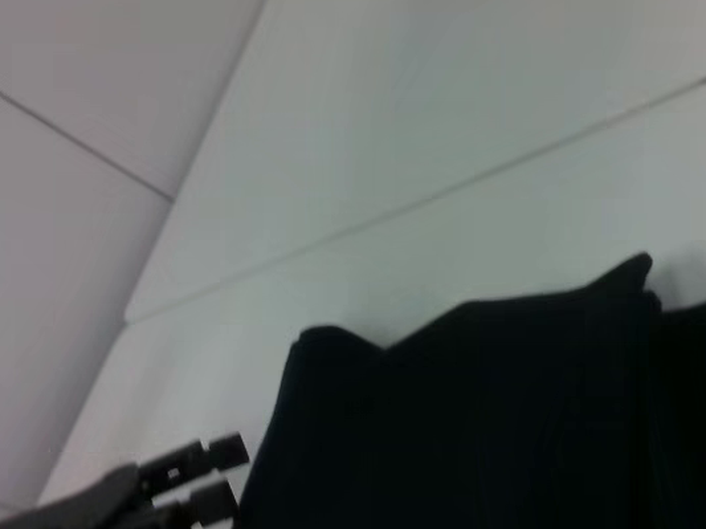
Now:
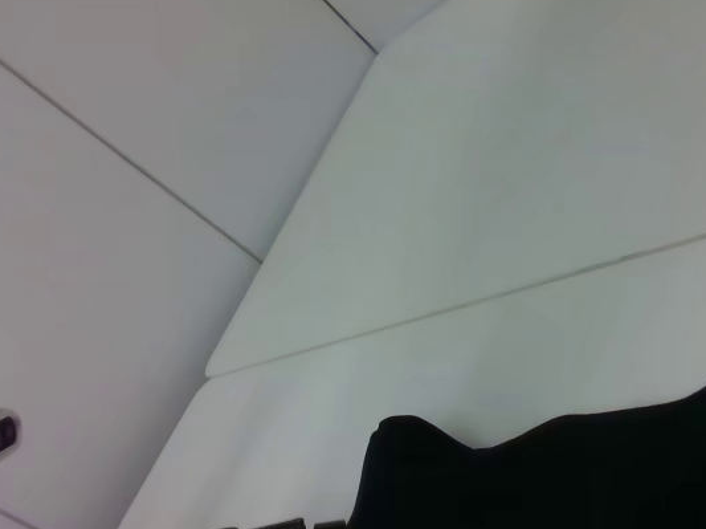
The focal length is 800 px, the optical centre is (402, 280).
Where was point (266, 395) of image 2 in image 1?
[185, 333]
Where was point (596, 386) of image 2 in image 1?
[503, 286]
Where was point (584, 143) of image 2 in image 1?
[485, 46]
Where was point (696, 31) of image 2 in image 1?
out of view
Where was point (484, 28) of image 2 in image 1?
out of view
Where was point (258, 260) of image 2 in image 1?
[170, 199]
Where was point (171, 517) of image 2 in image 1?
[97, 464]
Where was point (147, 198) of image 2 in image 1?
[42, 140]
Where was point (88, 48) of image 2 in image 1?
out of view
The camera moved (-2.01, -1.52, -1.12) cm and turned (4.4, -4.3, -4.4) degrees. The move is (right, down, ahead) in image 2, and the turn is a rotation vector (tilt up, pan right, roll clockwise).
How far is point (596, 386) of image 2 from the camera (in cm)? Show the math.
Match in image 1: (503, 286)
Lens distortion: small
With the camera's turn undone = (503, 286) rotated by (-4.4, 4.3, 4.4) degrees = (562, 358)
Disparity in x = 562 - 596 = -34 px
Pixels from centre = 562 - 402 = 160 px
Depth = (focal length × move right - pixels from centre × move ahead) / disparity = (800 × (-2.01) - 160 × (-1.12)) / (-34) = (-1608 - (-179.2)) / (-34) = -1428.8 / (-34) = 42.0 cm
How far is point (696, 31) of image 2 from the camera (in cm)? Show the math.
Match in image 1: out of view, so can't triangulate
Estimated depth ≈ 57.4 cm
